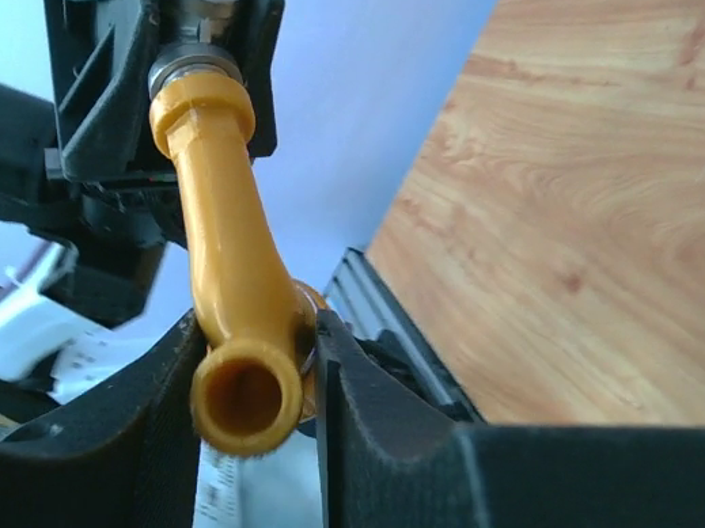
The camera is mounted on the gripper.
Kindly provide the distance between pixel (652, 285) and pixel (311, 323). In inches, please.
~11.3 in
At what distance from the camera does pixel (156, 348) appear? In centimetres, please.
It's roughly 11.5 cm from the lens.
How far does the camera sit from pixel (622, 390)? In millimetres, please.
The camera is 344 mm from pixel (622, 390).
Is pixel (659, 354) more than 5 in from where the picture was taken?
Yes.
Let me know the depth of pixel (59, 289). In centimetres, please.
It's about 35.2 cm away.
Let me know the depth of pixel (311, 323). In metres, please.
0.129 m from the camera.
